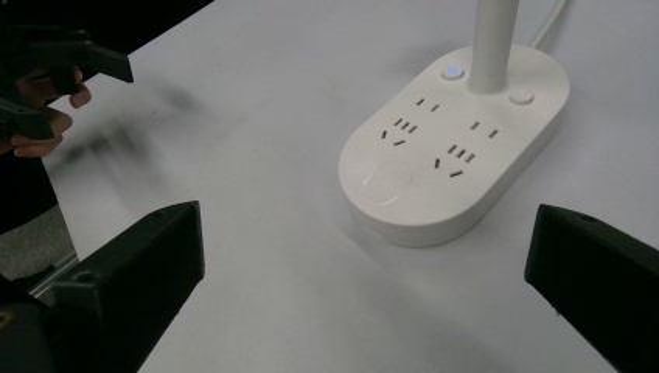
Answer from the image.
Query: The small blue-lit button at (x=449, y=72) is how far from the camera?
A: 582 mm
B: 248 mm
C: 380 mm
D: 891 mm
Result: B
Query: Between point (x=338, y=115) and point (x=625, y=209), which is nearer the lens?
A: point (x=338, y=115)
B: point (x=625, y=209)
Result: B
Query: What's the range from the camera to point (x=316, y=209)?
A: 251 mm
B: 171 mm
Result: A
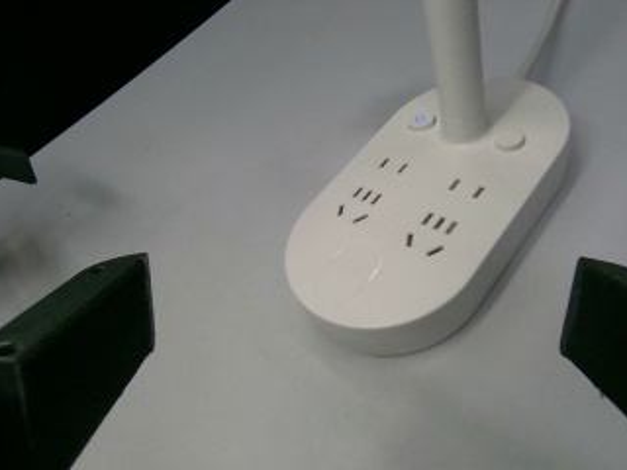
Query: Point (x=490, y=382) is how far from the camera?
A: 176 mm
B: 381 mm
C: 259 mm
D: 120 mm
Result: A
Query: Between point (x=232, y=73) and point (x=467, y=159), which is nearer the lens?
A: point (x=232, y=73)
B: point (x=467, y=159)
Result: B
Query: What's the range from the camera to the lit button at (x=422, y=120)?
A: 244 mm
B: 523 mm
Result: A
